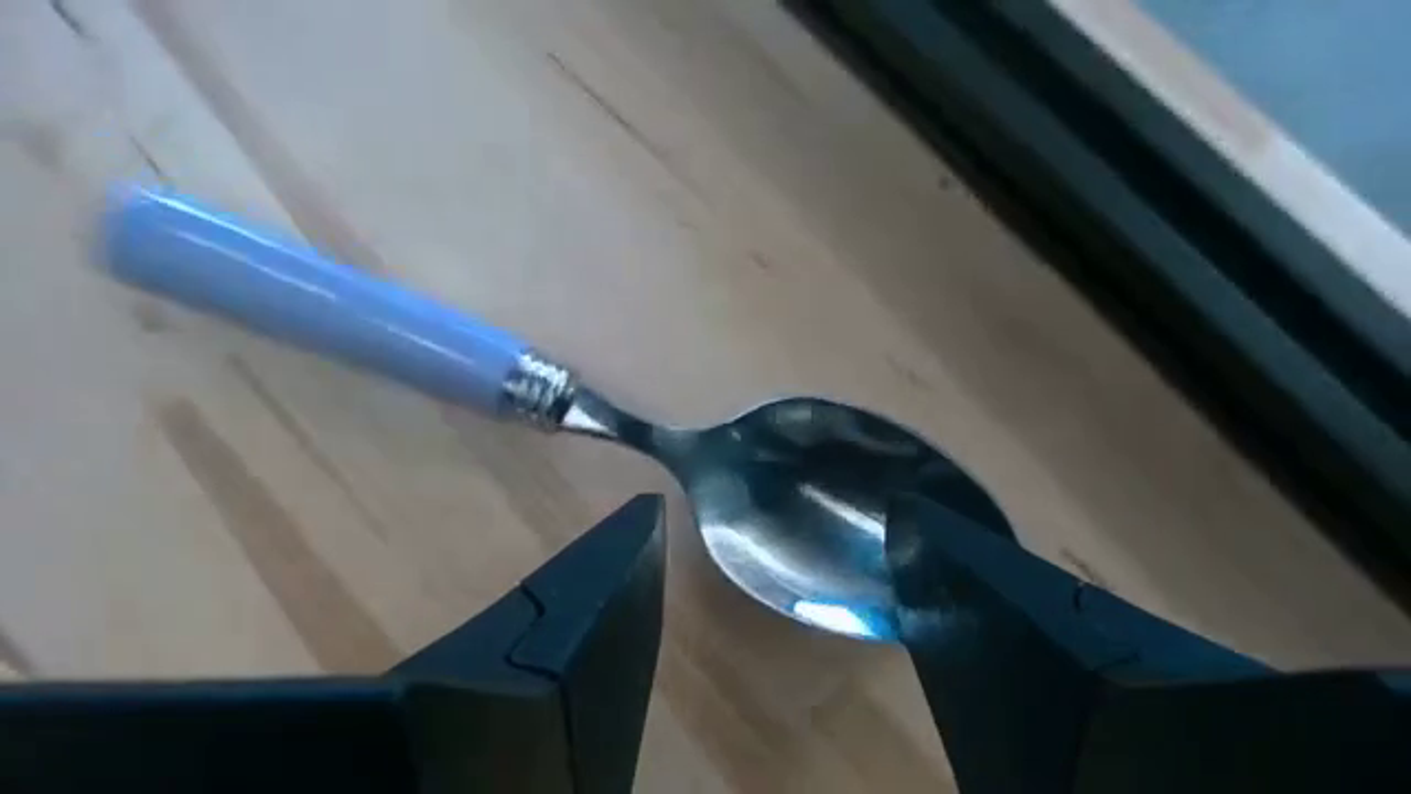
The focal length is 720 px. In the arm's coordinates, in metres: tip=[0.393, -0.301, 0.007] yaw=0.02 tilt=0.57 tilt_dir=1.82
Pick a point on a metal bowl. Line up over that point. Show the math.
Metal bowl: pixel (805, 512)
Where the gripper would land: (787, 522)
Gap right in the image ≈ 0.003 m
Gap up in the image ≈ 0.002 m
Image right, in the arm's axes = (cos(yaw), sin(yaw)) = (cos(0.02), sin(0.02)) = (1.000, 0.020)
Image up, in the arm's axes = (-sin(yaw), cos(yaw)) = (-0.020, 1.000)
Move = gap right · image right + gap up · image up = 0.003 · (1.000, 0.020) + 0.002 · (-0.020, 1.000) = (0.003, 0.002) m
Target = tip + move = (0.393, -0.301) + (0.003, 0.002) = (0.396, -0.299) m
Length of the move = √(0.003² + 0.002²) = 0.004 m
Lined up already (within 0.02 m)? 0.004 < 0.02, so yes
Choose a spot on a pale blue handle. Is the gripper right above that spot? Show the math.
Pale blue handle: pixel (309, 298)
Where the gripper would land: (787, 522)
Gap right in the image ≈ -0.079 m
Gap up in the image ≈ 0.037 m
Image right, in the arm's axes = (cos(yaw), sin(yaw)) = (cos(0.02), sin(0.02)) = (1.000, 0.020)
Image up, in the arm's axes = (-sin(yaw), cos(yaw)) = (-0.020, 1.000)
Move = gap right · image right + gap up · image up = -0.079 · (1.000, 0.020) + 0.037 · (-0.020, 1.000) = (-0.080, 0.035) m
Target = tip + move = (0.393, -0.301) + (-0.080, 0.035) = (0.313, -0.266) m
Length of the move = √((-0.080)² + 0.035²) = 0.087 m
Lined up (within 0.02 m)? 0.087 ≥ 0.02, so no
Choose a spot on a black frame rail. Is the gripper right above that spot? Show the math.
Black frame rail: pixel (1147, 243)
Where the gripper would land: (787, 522)
Gap right in the image ≈ 0.052 m
Gap up in the image ≈ 0.039 m
Image right, in the arm's axes = (cos(yaw), sin(yaw)) = (cos(0.02), sin(0.02)) = (1.000, 0.020)
Image up, in the arm's axes = (-sin(yaw), cos(yaw)) = (-0.020, 1.000)
Move = gap right · image right + gap up · image up = 0.052 · (1.000, 0.020) + 0.039 · (-0.020, 1.000) = (0.051, 0.040) m
Target = tip + move = (0.393, -0.301) + (0.051, 0.040) = (0.444, -0.261) m
Length of the move = √(0.051² + 0.040²) = 0.065 m
Lined up (within 0.02 m)? 0.065 ≥ 0.02, so no
